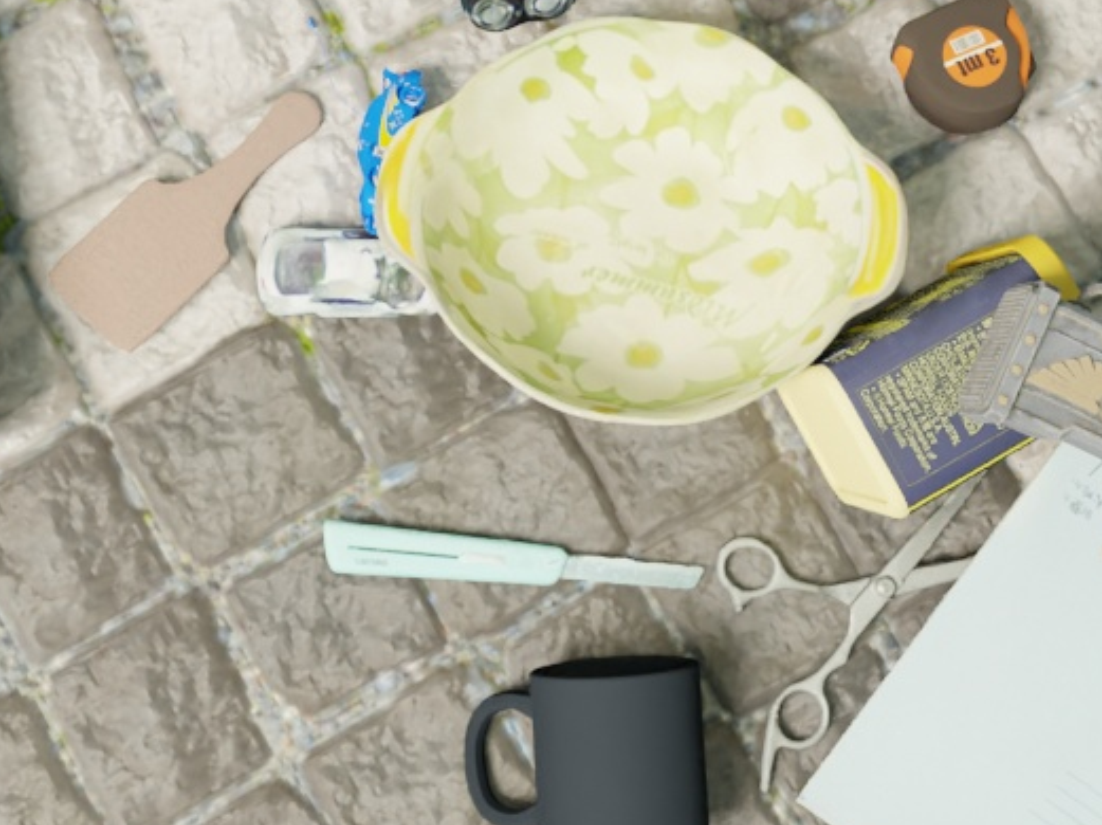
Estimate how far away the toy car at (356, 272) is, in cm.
83.5
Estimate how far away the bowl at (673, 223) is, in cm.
81.8
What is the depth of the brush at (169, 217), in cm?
83.7
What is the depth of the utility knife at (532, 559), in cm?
83.9
